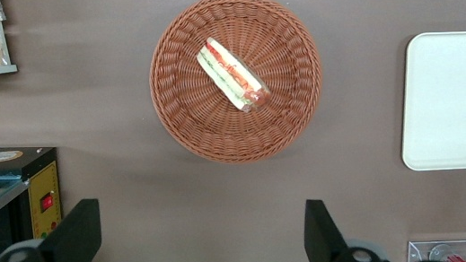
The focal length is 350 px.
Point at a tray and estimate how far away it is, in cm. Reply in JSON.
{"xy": [462, 97], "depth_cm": 63.2}
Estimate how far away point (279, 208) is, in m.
0.663
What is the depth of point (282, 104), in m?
0.609
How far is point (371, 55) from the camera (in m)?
0.621
